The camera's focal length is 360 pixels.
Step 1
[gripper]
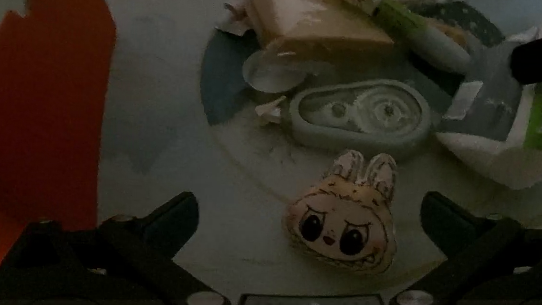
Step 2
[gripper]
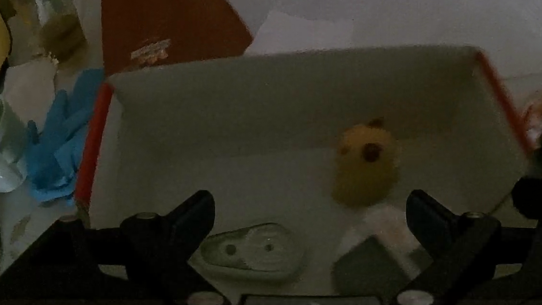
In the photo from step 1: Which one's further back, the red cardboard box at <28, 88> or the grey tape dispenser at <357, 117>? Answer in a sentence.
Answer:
It's the grey tape dispenser.
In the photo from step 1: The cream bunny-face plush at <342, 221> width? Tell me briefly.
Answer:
Approximately 0.044 metres.
